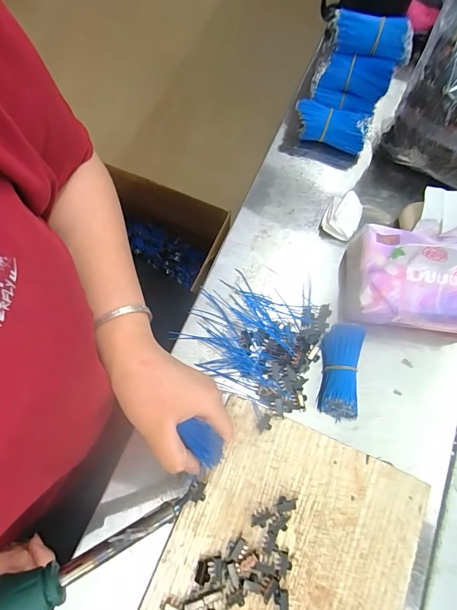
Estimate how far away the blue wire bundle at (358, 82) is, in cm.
42.6
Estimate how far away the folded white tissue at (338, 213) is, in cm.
40.3
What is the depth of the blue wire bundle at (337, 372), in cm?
34.8
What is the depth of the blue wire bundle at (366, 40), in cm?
38.8
